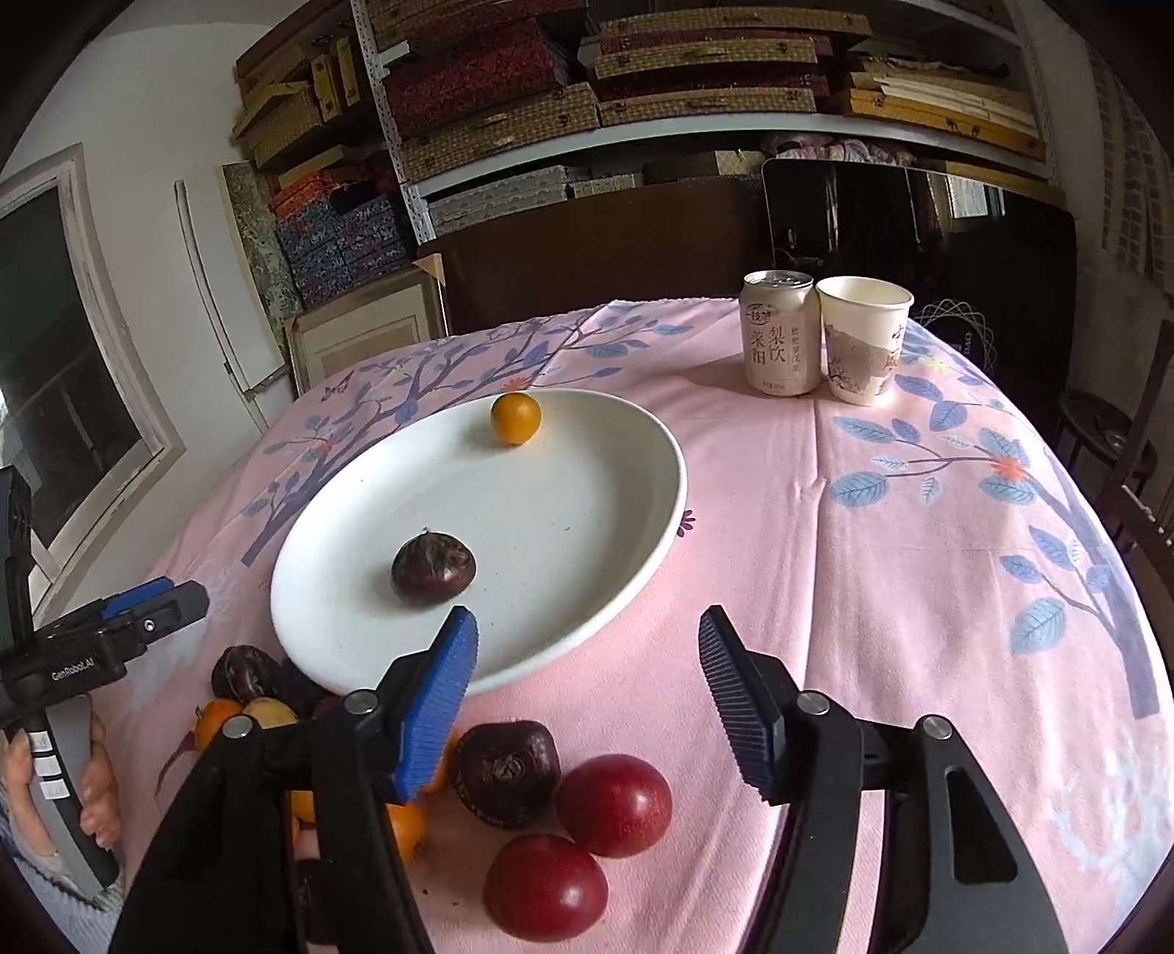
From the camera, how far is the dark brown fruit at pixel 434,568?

~213 mm

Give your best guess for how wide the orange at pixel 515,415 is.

~36 mm

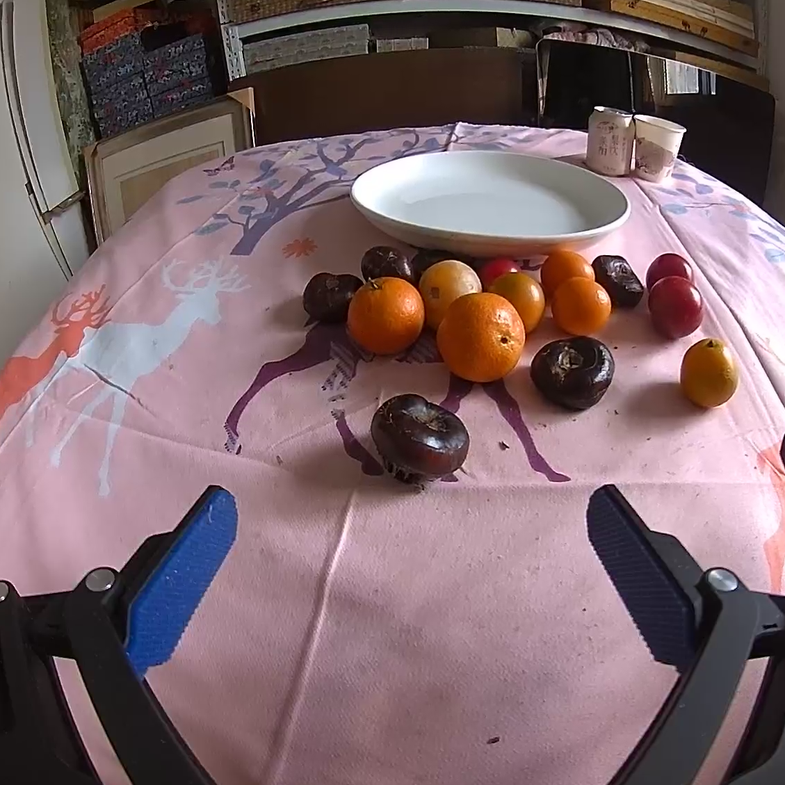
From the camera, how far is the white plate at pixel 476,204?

~396 mm

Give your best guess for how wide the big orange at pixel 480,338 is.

~43 mm

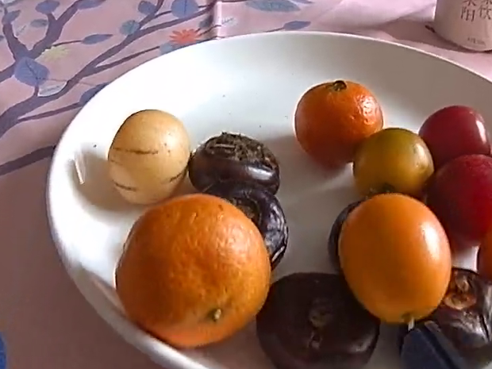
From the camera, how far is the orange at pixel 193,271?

~132 mm

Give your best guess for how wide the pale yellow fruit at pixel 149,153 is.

~33 mm

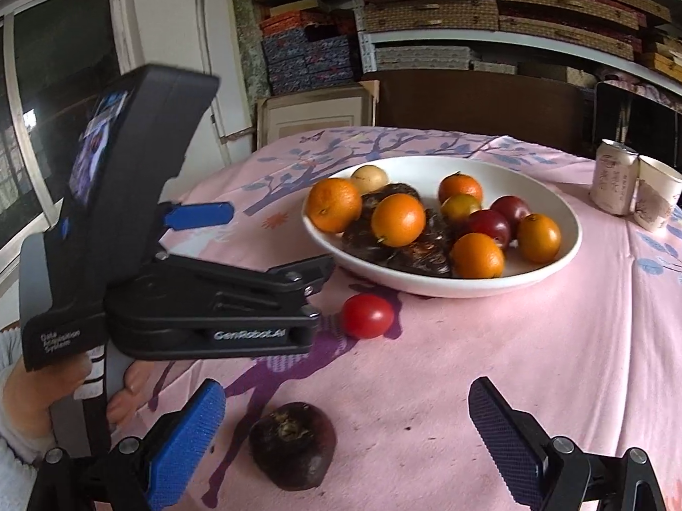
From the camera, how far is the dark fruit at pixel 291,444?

~128 mm

